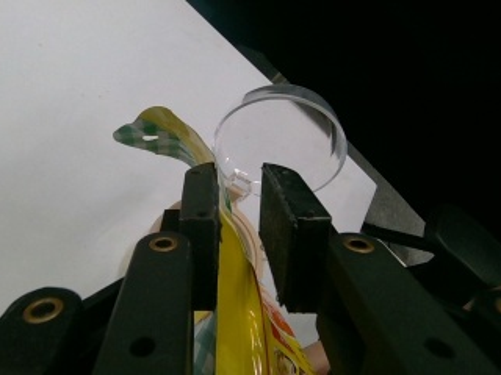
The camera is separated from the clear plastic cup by 20.0 centimetres.
